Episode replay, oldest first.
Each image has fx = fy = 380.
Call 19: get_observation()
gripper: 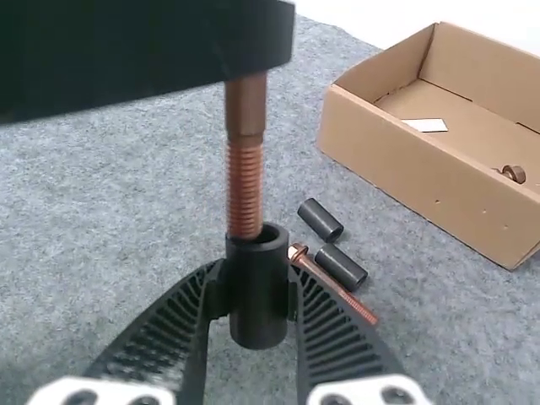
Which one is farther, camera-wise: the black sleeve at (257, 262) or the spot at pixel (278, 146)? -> The spot at pixel (278, 146) sits farther back.
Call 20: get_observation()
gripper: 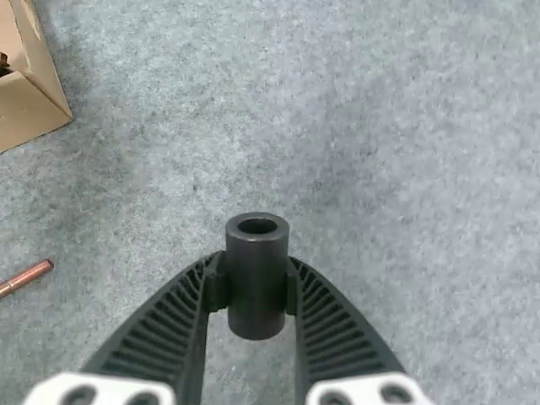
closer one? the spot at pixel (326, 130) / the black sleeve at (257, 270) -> That's the black sleeve at (257, 270).
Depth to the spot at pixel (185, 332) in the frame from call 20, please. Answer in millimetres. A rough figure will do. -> Close to 93 millimetres.
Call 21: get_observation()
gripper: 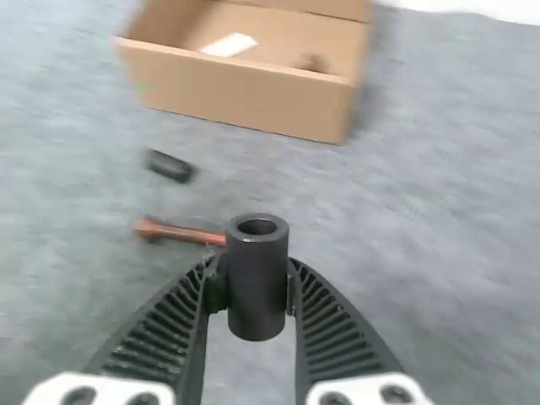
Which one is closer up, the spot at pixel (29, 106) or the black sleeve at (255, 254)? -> The black sleeve at (255, 254) is the nearer one.
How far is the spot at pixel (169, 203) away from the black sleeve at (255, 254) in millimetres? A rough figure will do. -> Best guess: 204 millimetres.
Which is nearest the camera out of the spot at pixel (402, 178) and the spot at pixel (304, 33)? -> Should be the spot at pixel (402, 178).
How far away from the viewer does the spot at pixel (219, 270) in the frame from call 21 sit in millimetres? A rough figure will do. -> I'd say 124 millimetres.
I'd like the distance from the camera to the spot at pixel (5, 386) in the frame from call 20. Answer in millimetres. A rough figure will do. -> The camera is 267 millimetres from the spot at pixel (5, 386) in the frame from call 20.
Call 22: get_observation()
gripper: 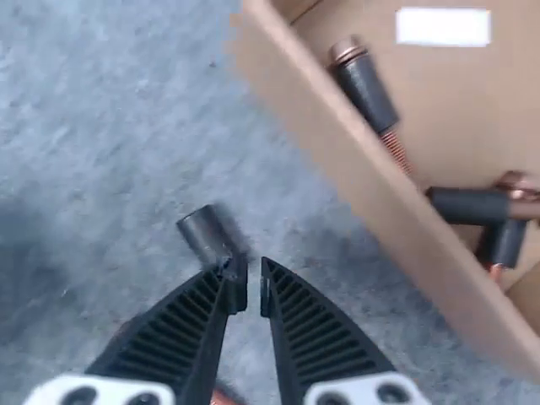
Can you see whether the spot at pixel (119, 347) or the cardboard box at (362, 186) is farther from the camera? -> The cardboard box at (362, 186) is the more distant one.
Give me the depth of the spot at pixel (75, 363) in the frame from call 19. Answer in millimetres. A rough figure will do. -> Its depth is about 227 millimetres.
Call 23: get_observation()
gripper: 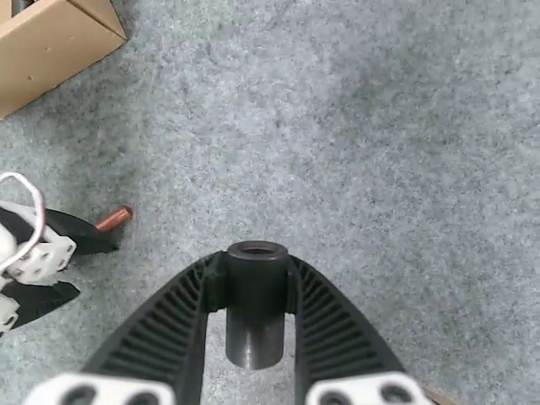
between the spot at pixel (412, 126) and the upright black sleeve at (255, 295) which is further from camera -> Farther: the spot at pixel (412, 126)
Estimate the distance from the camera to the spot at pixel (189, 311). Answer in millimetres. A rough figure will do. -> The camera is 99 millimetres from the spot at pixel (189, 311).
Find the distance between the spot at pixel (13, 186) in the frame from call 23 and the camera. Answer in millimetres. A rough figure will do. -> The spot at pixel (13, 186) in the frame from call 23 sits about 292 millimetres away.
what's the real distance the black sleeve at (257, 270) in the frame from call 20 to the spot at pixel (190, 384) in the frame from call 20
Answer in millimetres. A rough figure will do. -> I get 39 millimetres.
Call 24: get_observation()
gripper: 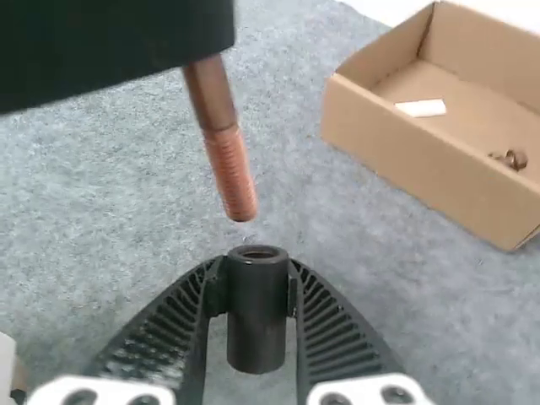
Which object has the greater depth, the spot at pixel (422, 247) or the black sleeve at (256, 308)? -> The spot at pixel (422, 247) is farther.
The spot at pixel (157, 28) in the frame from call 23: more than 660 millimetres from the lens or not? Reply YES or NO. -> NO
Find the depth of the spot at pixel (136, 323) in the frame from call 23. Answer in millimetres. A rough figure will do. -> Roughly 91 millimetres from the viewpoint.
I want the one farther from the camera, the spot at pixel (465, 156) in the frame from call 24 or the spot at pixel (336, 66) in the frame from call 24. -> I think the spot at pixel (336, 66) in the frame from call 24.
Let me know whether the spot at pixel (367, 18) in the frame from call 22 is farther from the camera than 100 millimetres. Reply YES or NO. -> YES
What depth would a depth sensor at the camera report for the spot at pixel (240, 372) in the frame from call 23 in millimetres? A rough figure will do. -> Close to 266 millimetres.
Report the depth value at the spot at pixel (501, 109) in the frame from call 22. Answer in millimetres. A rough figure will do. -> Roughly 209 millimetres.
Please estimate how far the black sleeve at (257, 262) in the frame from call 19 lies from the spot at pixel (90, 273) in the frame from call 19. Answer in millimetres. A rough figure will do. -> Around 203 millimetres, point to point.
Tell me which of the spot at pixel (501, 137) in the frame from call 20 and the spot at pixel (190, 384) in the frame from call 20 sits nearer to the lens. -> The spot at pixel (190, 384) in the frame from call 20 is closer.
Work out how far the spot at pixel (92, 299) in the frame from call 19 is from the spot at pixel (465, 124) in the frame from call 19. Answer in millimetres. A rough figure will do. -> About 373 millimetres.
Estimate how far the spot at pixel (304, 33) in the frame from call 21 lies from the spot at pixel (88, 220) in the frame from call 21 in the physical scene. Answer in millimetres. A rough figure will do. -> About 289 millimetres, straight-line.
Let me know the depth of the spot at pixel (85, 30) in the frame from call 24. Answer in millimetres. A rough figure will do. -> The depth is 83 millimetres.
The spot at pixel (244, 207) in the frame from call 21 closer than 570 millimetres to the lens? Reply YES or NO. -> YES
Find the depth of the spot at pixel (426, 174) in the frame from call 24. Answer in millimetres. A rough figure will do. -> 300 millimetres.
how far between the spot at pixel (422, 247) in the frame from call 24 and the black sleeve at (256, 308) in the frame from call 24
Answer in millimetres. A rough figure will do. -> approx 216 millimetres
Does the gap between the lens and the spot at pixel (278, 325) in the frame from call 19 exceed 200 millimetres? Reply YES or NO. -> NO
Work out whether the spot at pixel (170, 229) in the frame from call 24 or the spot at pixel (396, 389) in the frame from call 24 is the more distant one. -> Probably the spot at pixel (170, 229) in the frame from call 24.
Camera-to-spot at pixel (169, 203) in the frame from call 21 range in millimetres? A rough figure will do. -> The depth is 298 millimetres.
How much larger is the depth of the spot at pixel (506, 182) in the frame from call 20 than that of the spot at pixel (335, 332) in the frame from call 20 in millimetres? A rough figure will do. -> The spot at pixel (506, 182) in the frame from call 20 is farther by 212 millimetres.
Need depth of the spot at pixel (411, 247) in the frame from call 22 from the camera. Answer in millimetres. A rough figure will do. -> Somewhere near 165 millimetres.
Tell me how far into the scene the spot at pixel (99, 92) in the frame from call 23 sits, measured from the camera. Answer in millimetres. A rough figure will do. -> 280 millimetres, roughly.
